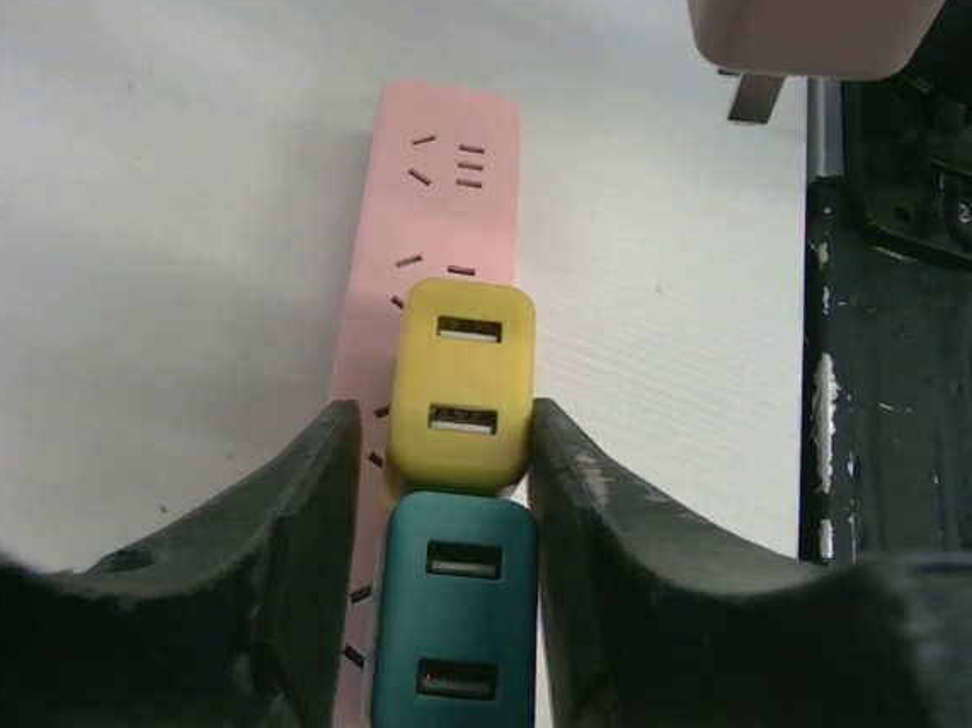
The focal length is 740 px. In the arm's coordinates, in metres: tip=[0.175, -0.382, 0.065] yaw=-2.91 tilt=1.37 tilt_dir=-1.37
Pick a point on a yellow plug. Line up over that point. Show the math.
Yellow plug: pixel (468, 324)
Where the gripper would land: (443, 414)
Gap right in the image ≈ 0.002 m
Gap up in the image ≈ 0.012 m
Image right, in the arm's axes = (cos(yaw), sin(yaw)) = (cos(-2.91), sin(-2.91)) = (-0.973, -0.230)
Image up, in the arm's axes = (-sin(yaw), cos(yaw)) = (0.230, -0.973)
Move = gap right × image right + gap up × image up = 0.002 × (-0.973, -0.230) + 0.012 × (0.230, -0.973) = (0.001, -0.012) m
New position = tip + move = (0.175, -0.382) + (0.001, -0.012) = (0.176, -0.394) m
Length of the move = √(0.001² + (-0.012)²) = 0.012 m
Lined up already (within 0.02 m)? 0.012 < 0.02, so yes
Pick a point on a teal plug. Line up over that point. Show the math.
Teal plug: pixel (453, 672)
Where the gripper would land: (443, 414)
Gap right in the image ≈ -0.001 m
Gap up in the image ≈ -0.048 m
Image right, in the arm's axes = (cos(yaw), sin(yaw)) = (cos(-2.91), sin(-2.91)) = (-0.973, -0.230)
Image up, in the arm's axes = (-sin(yaw), cos(yaw)) = (0.230, -0.973)
Move = gap right × image right + gap up × image up = -0.001 × (-0.973, -0.230) + (-0.048) × (0.230, -0.973) = (-0.010, 0.047) m
New position = tip + move = (0.175, -0.382) + (-0.010, 0.047) = (0.165, -0.335) m
Length of the move = √((-0.010)² + 0.047²) = 0.048 m
Lined up already (within 0.02 m)? 0.048 ≥ 0.02, so no
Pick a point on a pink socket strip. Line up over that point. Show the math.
Pink socket strip: pixel (443, 179)
Where the gripper would land: (443, 414)
Gap right in the image ≈ 0.003 m
Gap up in the image ≈ 0.082 m
Image right, in the arm's axes = (cos(yaw), sin(yaw)) = (cos(-2.91), sin(-2.91)) = (-0.973, -0.230)
Image up, in the arm's axes = (-sin(yaw), cos(yaw)) = (0.230, -0.973)
Move = gap right × image right + gap up × image up = 0.003 × (-0.973, -0.230) + 0.082 × (0.230, -0.973) = (0.016, -0.080) m
New position = tip + move = (0.175, -0.382) + (0.016, -0.080) = (0.191, -0.462) m
Length of the move = √(0.016² + (-0.080)²) = 0.082 m
Lined up already (within 0.02 m)? 0.082 ≥ 0.02, so no
